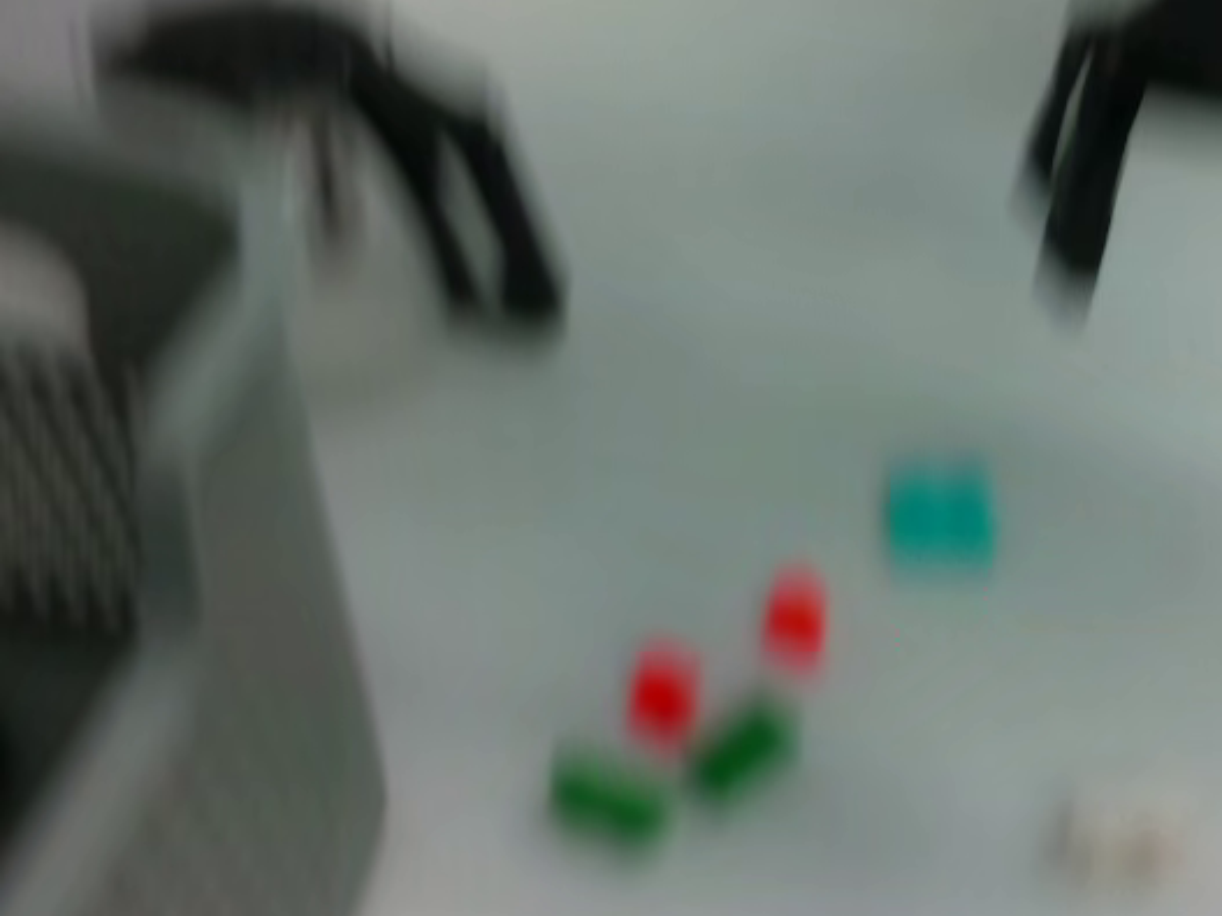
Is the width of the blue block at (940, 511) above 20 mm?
yes

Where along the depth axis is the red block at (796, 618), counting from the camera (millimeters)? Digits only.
429

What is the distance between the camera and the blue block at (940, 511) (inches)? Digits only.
18.3

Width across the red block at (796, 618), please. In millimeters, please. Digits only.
19

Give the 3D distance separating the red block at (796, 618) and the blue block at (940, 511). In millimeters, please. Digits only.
68

